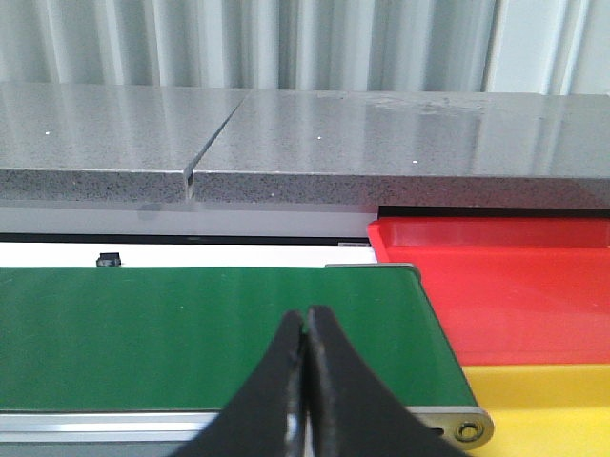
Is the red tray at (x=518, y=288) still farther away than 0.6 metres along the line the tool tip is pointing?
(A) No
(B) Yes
A
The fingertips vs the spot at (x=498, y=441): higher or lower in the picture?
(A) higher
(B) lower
A
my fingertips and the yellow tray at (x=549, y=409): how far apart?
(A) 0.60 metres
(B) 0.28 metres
B
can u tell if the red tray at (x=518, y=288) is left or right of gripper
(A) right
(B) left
A
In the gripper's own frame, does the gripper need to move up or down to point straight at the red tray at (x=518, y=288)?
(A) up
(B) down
B
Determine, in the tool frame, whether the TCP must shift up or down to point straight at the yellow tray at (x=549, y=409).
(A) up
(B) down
B
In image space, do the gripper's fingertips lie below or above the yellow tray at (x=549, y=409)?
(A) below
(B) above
B
